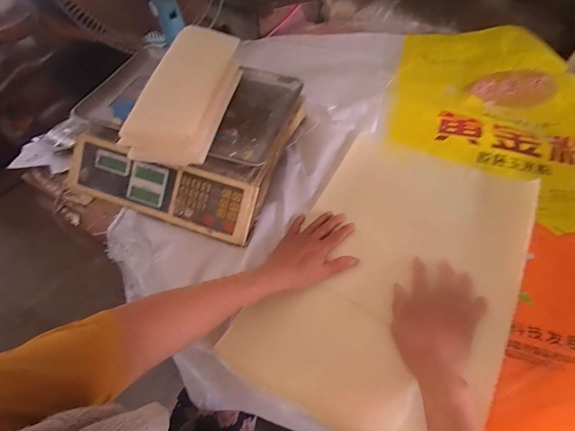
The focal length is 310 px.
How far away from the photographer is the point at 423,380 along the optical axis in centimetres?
33.8

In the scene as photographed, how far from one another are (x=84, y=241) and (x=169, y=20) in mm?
802

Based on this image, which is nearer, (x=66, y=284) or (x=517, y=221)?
(x=517, y=221)

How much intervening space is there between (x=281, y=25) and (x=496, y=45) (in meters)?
0.54

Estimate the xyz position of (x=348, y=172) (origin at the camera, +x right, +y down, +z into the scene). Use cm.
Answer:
(11.2, -7.9, 57.2)

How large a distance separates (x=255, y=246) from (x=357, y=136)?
0.31m

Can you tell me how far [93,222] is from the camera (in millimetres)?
715

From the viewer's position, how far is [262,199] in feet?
1.69

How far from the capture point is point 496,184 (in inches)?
20.52

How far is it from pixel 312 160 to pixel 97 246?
2.998 ft

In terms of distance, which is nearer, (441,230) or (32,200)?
(441,230)

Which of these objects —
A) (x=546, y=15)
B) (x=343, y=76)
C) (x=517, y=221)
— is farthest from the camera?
(x=546, y=15)

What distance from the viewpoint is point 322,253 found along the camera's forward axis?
458 millimetres

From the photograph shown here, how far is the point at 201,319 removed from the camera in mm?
377

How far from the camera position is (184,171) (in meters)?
0.49

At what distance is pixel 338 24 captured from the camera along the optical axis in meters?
0.89

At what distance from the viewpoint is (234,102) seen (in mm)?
539

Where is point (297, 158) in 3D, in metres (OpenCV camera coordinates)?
(0.019, -0.107, 0.584)

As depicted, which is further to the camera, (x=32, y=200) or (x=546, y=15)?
(x=32, y=200)

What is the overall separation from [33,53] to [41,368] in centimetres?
149.0

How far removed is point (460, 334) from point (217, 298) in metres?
0.31

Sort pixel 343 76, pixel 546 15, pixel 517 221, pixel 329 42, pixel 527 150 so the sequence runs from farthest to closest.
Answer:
pixel 546 15 → pixel 329 42 → pixel 343 76 → pixel 527 150 → pixel 517 221

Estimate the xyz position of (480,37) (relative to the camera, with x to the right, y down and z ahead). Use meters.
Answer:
(0.446, -0.412, 0.718)
